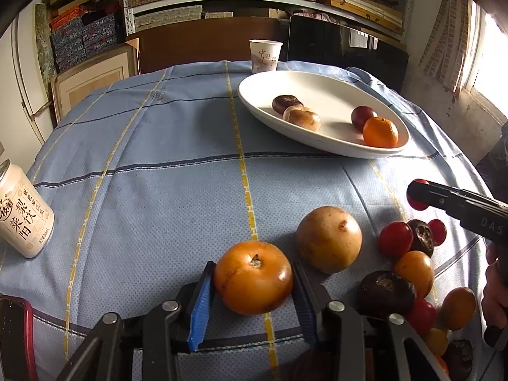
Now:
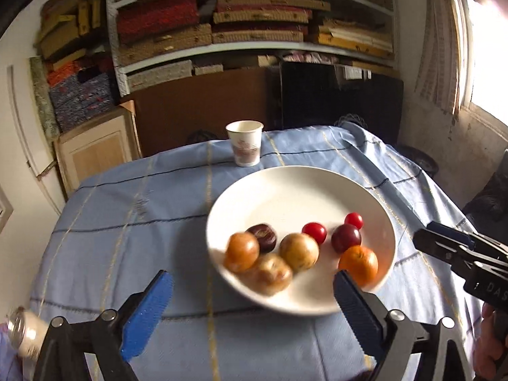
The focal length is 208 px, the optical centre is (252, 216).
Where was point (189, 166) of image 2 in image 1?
[206, 73]
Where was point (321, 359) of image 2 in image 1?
[363, 205]
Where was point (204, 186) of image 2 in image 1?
[223, 82]
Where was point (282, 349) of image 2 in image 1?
[322, 189]
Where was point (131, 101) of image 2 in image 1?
[137, 39]
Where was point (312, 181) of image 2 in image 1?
[327, 87]
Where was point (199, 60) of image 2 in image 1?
[209, 6]
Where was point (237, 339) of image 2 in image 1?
[273, 176]
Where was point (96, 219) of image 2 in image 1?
[106, 110]
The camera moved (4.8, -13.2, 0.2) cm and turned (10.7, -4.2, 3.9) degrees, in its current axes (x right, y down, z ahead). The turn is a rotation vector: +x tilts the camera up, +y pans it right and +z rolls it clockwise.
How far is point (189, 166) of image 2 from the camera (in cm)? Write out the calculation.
Same point in image 1: (206, 73)
Lens distortion: too large to triangulate
Depth ≈ 44.9 cm
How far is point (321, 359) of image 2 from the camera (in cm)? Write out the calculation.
Same point in image 1: (363, 205)
Lens distortion: too large to triangulate
Depth ≈ 16.7 cm
